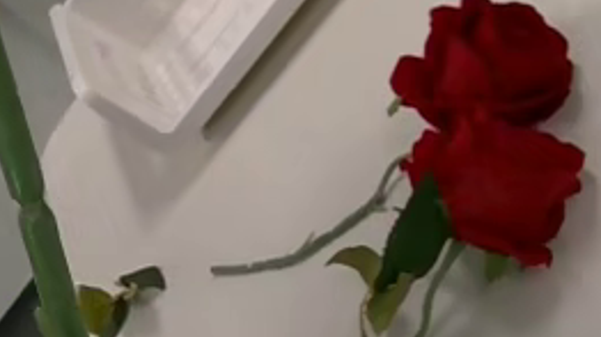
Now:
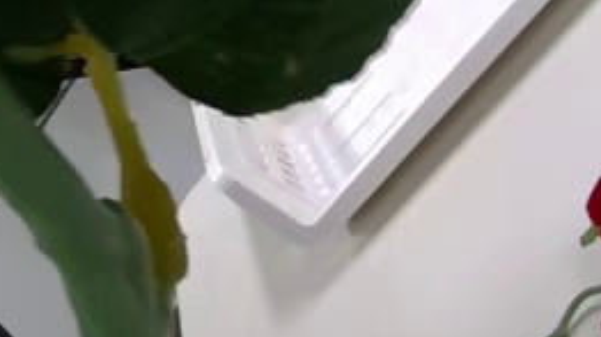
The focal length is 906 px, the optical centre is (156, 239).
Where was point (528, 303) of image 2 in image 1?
[353, 178]
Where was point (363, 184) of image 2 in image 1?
[214, 93]
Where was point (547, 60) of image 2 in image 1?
out of view
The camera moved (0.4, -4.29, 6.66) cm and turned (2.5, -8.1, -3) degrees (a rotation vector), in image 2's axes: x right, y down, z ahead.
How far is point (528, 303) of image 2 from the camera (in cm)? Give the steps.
Same point in image 1: (353, 178)
Lens distortion: small
With the camera's turn undone = (353, 178) rotated by (-2.5, 8.1, 3) degrees = (494, 230)
Shift in y = 230 - 303 = -73 px
Pixels from centre = 230 - 239 = -9 px
Depth = (focal length · move down - pixels from centre · move ahead) / shift = (906 · (-4.29) - (-9) · 6.66) / (-73) = (-3886.74 - (-59.94)) / (-73) = -3826.8 / (-73) = 52.4 cm
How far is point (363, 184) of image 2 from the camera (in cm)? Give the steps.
Same point in image 1: (214, 93)
Lens distortion: small
With the camera's turn undone = (214, 93) rotated by (-2.5, 8.1, 3) degrees = (351, 138)
Shift in y = 138 - 184 = -46 px
Pixels from centre = 138 - 239 = -101 px
Depth = (focal length · move down - pixels from centre · move ahead) / shift = (906 · (-4.29) - (-101) · 6.66) / (-46) = (-3886.74 - (-672.66)) / (-46) = -3214.08 / (-46) = 69.9 cm
